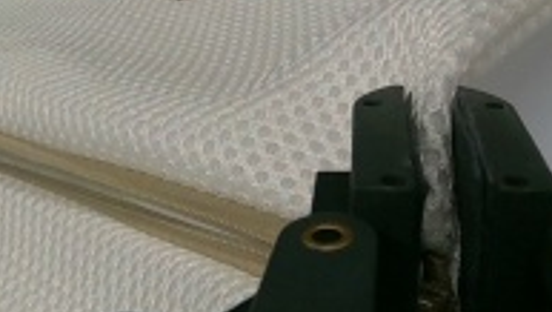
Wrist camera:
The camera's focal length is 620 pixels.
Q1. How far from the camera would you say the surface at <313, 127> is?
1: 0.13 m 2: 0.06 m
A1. 1

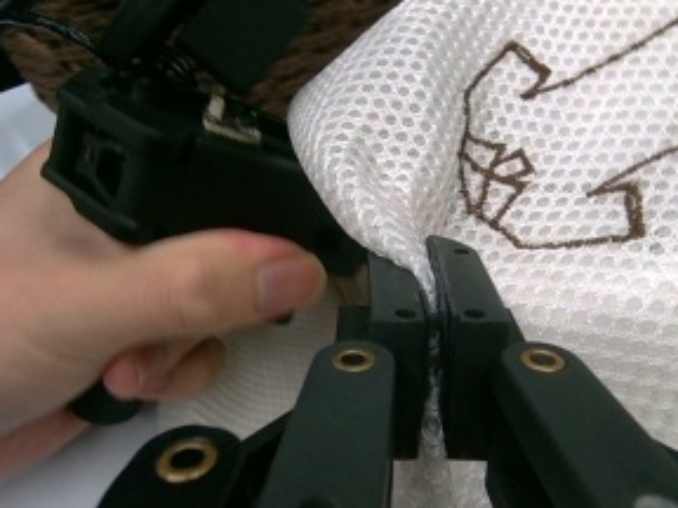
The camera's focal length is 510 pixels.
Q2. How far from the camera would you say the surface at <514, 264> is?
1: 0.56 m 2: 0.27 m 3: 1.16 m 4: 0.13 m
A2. 4

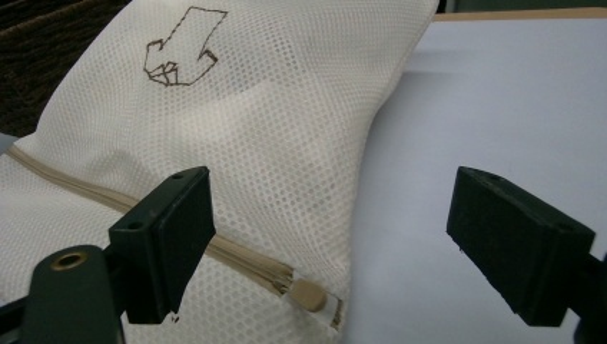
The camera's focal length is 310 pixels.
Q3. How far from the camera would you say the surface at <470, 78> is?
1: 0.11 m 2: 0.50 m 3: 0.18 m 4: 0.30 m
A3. 4

